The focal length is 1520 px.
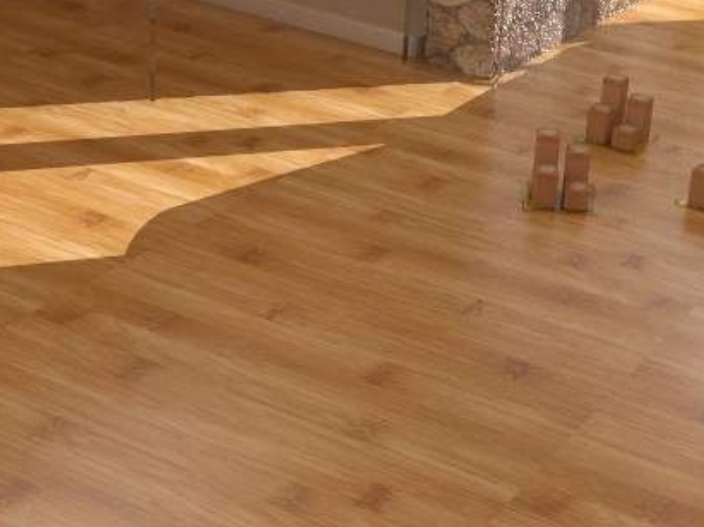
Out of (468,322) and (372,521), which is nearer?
(372,521)

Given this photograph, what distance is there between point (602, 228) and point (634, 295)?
0.83 ft

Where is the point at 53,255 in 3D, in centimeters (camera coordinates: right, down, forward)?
(-49, -2, 258)

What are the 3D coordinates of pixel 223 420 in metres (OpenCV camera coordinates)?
(-0.17, 0.21, 2.16)

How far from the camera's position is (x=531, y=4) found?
133 inches

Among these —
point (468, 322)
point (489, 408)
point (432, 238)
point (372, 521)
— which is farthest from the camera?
point (432, 238)

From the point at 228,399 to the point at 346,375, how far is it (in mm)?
180

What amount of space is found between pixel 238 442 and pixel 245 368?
0.19 m

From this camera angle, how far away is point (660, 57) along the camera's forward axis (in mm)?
3609

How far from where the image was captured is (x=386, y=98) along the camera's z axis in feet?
10.8

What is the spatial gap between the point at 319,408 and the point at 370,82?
131 centimetres

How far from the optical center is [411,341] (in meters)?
2.37

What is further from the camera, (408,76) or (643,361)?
(408,76)

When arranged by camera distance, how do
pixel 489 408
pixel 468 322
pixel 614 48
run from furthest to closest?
pixel 614 48 > pixel 468 322 > pixel 489 408

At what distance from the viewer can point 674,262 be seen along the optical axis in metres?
2.64

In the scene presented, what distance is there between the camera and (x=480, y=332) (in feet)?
7.86

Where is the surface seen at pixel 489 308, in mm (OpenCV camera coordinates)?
(222, 74, 2466)

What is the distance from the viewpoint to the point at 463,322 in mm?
2424

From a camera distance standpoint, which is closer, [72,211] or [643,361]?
[643,361]

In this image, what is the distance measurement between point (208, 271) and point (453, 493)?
70 cm

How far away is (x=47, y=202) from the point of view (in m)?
2.75

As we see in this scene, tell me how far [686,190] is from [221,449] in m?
1.22

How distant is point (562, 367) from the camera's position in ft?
7.59
